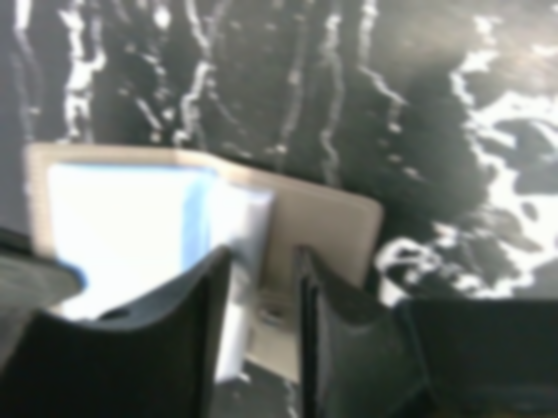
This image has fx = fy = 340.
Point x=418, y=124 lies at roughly 5.0 in from the camera.
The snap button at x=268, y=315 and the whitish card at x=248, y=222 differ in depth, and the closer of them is the whitish card.
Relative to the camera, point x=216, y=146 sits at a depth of 6.4 in.
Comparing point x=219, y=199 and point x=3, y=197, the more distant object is point x=3, y=197.
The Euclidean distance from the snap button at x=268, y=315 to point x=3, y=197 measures 8.6 in.
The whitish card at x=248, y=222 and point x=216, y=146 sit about 1.6 in from each other.
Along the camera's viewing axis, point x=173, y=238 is 5.9 in out.
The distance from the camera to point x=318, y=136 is 5.6 in.
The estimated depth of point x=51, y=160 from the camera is 5.5 in.
